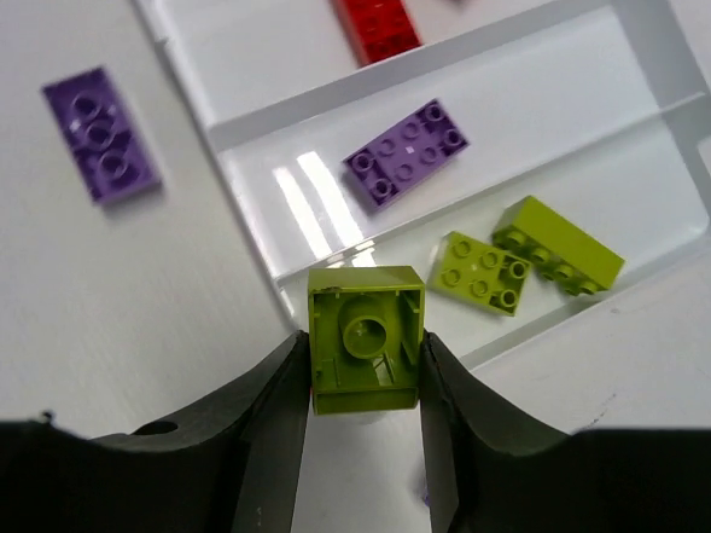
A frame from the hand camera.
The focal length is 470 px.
<question>Is the gripper's alignment error with respect to the red lego located at column 377, row 21 at most 0.01 m? Answer yes or no.</question>
<answer>no</answer>
<question>is the gripper left of the white tray located at column 577, row 97? Answer yes or no.</question>
<answer>yes</answer>
<question>The purple lego located at column 116, row 168 stays where it is. Does the red lego located at column 377, row 21 need to move up or down in the image to get there?</question>
<answer>down</answer>
